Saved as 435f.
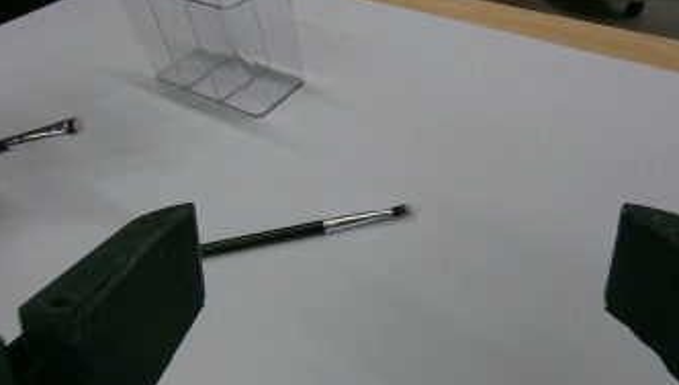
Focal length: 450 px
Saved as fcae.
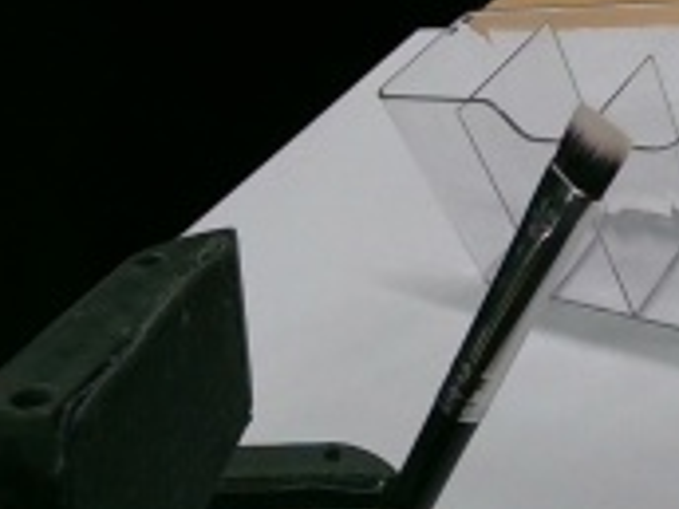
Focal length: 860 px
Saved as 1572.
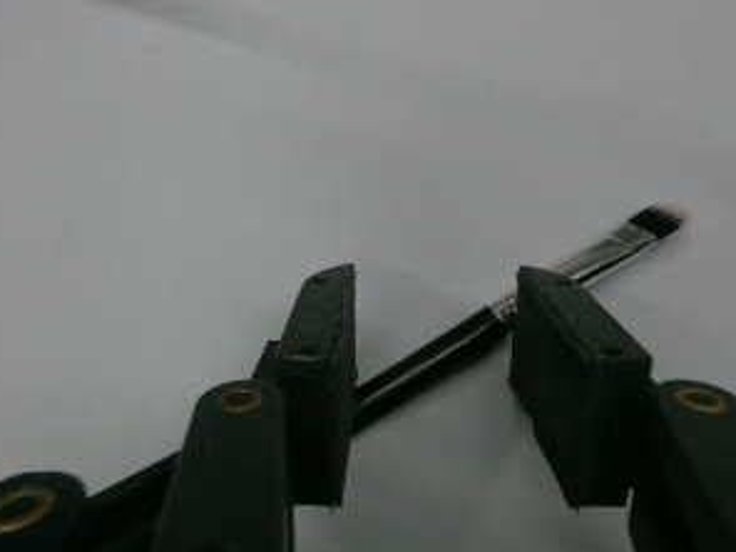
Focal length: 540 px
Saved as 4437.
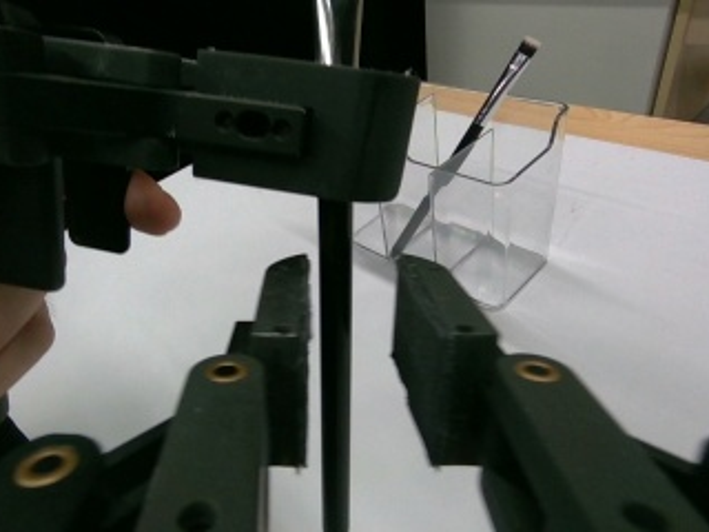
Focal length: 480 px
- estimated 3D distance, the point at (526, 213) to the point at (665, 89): 53 inches
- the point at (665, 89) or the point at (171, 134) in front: the point at (171, 134)
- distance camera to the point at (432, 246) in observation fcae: 16 inches
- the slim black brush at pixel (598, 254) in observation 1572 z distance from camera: 5 inches
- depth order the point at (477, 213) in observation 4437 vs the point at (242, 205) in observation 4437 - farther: the point at (242, 205) in observation 4437
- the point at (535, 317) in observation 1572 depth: 3 inches
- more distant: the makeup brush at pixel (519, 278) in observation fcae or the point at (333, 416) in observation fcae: the point at (333, 416) in observation fcae
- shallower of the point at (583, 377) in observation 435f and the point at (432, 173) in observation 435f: the point at (583, 377) in observation 435f
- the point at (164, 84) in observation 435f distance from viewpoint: 15 inches
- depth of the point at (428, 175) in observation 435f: 11 inches
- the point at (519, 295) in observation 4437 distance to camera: 12 inches
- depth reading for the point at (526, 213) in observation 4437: 10 inches
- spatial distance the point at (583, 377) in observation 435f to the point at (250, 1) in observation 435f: 11 inches
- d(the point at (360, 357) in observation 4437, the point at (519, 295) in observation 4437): 4 inches
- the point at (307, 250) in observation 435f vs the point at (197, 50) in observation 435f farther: the point at (197, 50) in observation 435f
